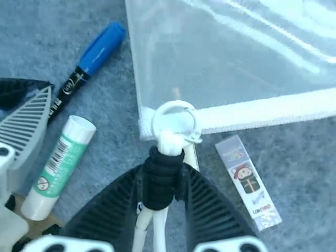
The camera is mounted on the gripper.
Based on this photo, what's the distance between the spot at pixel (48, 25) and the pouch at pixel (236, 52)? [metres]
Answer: 0.137 meters
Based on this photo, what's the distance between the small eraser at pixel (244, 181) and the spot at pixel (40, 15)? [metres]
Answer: 0.187 meters
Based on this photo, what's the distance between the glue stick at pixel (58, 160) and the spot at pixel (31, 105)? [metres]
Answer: 0.041 meters
